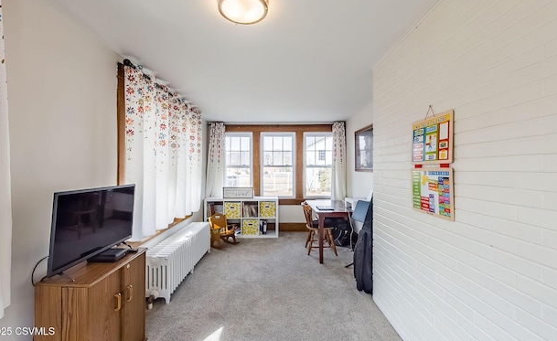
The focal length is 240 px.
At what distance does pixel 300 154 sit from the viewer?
5438 mm

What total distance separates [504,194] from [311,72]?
6.51 ft

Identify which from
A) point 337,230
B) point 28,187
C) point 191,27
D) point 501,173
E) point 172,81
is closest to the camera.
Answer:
point 501,173

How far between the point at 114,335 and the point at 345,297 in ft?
6.95

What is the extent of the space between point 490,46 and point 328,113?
11.2 ft

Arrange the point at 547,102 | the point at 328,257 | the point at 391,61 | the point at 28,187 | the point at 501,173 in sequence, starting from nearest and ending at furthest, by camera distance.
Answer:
the point at 547,102
the point at 501,173
the point at 28,187
the point at 391,61
the point at 328,257

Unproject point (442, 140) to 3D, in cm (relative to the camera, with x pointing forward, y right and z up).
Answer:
(151, 100, 19)

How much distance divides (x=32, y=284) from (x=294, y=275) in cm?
253

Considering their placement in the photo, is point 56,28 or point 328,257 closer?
point 56,28

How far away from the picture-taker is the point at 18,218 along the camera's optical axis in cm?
134

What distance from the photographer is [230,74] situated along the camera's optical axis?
2629 mm

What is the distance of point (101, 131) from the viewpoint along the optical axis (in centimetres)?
203

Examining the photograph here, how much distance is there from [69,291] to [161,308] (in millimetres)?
1289

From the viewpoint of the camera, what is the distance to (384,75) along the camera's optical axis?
90.6 inches

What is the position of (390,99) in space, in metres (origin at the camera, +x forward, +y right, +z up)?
(2.18, 1.00, 0.63)

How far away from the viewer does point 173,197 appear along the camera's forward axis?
10.8 ft

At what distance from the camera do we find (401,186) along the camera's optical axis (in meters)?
2.01

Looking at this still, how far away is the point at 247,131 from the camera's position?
537 centimetres

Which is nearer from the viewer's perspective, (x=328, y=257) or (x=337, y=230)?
(x=328, y=257)

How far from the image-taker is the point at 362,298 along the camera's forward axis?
2.65m

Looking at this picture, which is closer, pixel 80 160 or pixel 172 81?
pixel 80 160

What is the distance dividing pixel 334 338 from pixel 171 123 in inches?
117

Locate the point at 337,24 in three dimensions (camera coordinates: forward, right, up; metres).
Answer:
(1.73, 0.42, 1.04)
